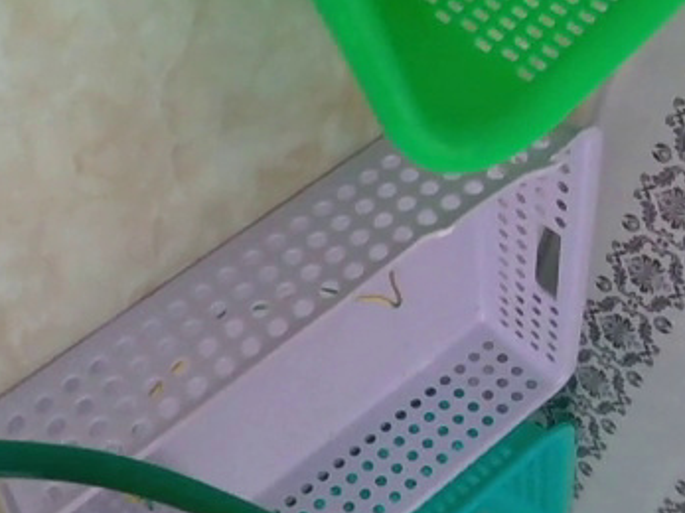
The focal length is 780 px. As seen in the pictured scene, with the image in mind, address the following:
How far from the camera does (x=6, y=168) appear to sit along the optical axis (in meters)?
0.297

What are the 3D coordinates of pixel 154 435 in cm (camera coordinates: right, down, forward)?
(-7.8, 7.4, 31.7)

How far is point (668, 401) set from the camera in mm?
606

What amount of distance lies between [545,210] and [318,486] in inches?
9.92

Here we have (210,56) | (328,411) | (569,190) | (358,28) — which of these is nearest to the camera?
(358,28)

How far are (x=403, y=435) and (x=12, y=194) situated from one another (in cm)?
35.0

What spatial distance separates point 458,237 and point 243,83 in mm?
224

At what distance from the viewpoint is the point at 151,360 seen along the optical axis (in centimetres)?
34.8

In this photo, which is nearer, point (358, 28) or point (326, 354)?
point (358, 28)

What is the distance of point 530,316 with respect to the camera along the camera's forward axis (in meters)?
0.554

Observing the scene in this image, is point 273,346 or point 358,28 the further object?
point 273,346

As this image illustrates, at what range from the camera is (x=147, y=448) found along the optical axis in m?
0.312

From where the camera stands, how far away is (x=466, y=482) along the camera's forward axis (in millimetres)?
558

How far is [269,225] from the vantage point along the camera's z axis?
0.391 m

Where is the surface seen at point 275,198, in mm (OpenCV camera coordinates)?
(-34, -29, 397)

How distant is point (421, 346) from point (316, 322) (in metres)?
0.253

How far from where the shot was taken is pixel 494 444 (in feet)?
1.838

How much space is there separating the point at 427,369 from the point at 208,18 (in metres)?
0.353

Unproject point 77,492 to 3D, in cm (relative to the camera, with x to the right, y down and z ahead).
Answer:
(-10.7, 9.5, 30.6)

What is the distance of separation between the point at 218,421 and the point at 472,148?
0.251m

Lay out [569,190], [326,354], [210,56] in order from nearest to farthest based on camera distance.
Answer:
[210,56] < [569,190] < [326,354]

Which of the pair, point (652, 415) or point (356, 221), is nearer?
point (356, 221)

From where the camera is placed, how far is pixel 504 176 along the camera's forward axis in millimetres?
376
